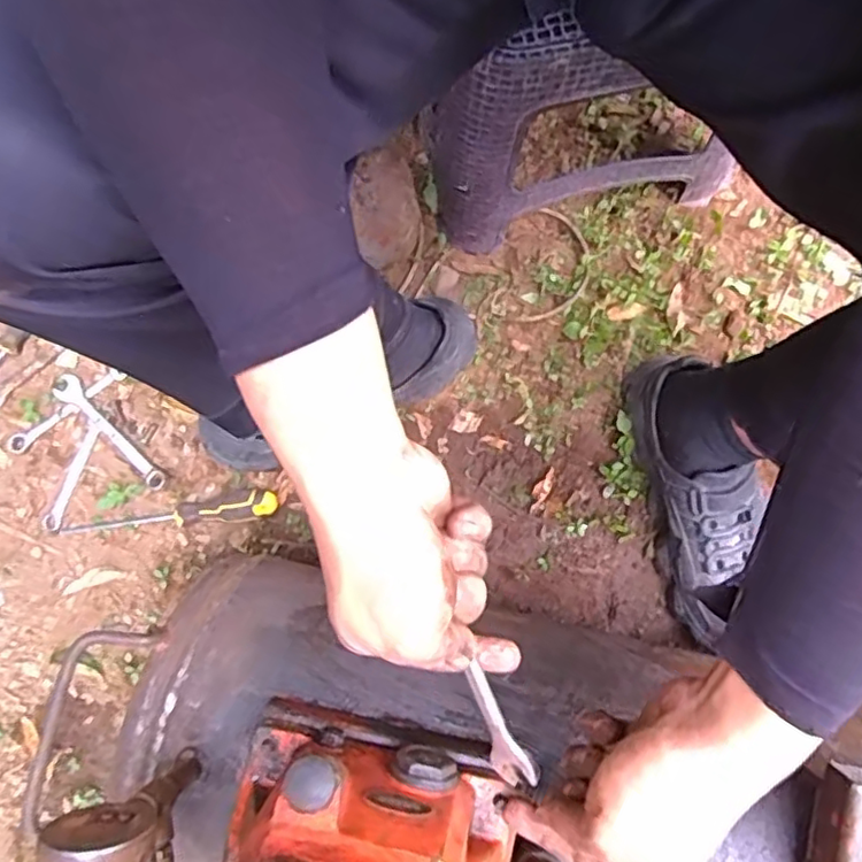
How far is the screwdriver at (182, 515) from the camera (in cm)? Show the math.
Edges: (50, 531), (279, 501)
True size across the line of sight ≈ 25.0 cm
Size in the image = √((279 - 50)² + (531 - 501)²) = 231 px
Focal length ≈ 690 px
Depth = focal length · true size / size in the image = 690 · 25.0 / 231 = 74.7 cm
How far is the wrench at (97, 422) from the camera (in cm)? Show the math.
Edges: (58, 378), (164, 484)
True size across the line of sight ≈ 16.9 cm
Size in the image = √((164 - 58)² + (484 - 378)²) = 150 px
Depth = focal length · true size / size in the image = 690 · 16.9 / 150 = 77.7 cm
